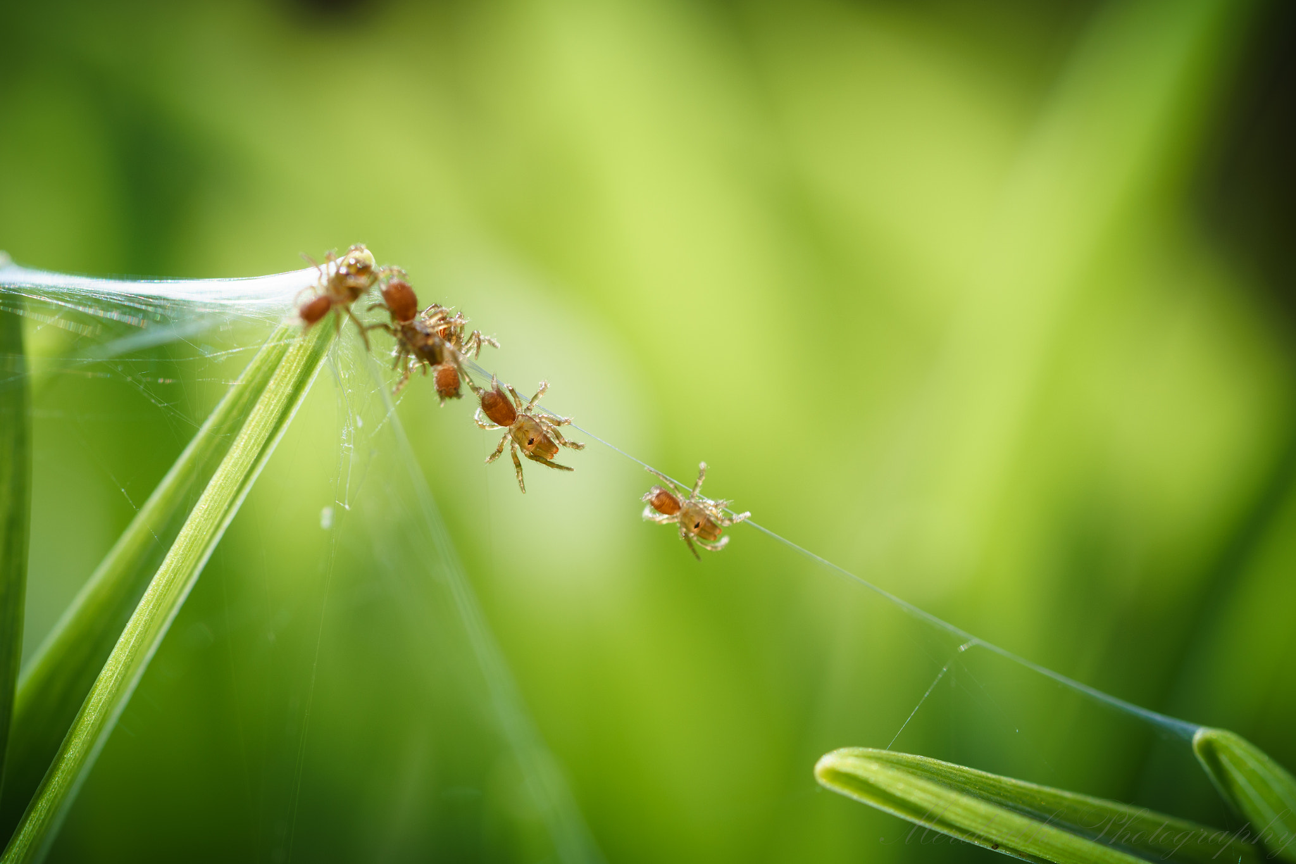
please estimate depth for the thin silk line at pixel (922, 614)
Roughly is fine. Tell me briefly.
Roughly 17 millimetres from the viewpoint.

please estimate depth for the surface at (354, 601)
Roughly is fine. Tell me briefly.
Roughly 22 millimetres from the viewpoint.

please estimate depth for the cluster of spiders
Roughly is fine. Tell me briefly.
Roughly 20 millimetres from the viewpoint.

please estimate depth for the surface at (1221, 433)
Roughly is fine. Tell me briefly.
Roughly 22 millimetres from the viewpoint.

